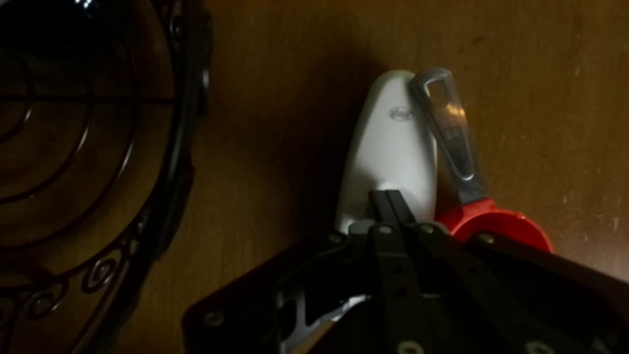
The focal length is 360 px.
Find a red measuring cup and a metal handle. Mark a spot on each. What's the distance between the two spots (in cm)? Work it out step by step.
Red measuring cup: at (477, 217), depth ≈ 17.4 cm
Metal handle: at (433, 87), depth ≈ 17.4 cm
Difference across the image ≈ 6.6 cm
Depth difference = 17.4 - 17.4 = 0.0 cm
Straight-line distance = sqrt(difference across the image^2 + depth difference^2) = sqrt(6.6^2 + 0.0^2) = 6.6 cm
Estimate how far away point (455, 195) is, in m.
0.19
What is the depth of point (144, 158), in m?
0.20
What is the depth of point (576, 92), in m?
0.19
